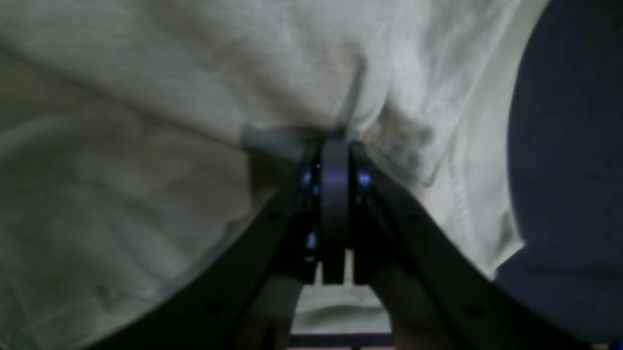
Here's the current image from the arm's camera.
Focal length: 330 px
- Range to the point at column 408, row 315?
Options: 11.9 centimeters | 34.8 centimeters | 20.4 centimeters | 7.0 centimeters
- 7.0 centimeters
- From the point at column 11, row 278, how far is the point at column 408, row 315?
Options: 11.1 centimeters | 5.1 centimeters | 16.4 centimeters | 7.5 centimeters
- 16.4 centimeters
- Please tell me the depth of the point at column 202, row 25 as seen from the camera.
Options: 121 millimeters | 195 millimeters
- 121 millimeters
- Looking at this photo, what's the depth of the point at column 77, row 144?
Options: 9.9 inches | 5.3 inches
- 5.3 inches
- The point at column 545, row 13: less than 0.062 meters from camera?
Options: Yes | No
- No
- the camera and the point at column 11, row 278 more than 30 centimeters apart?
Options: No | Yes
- No
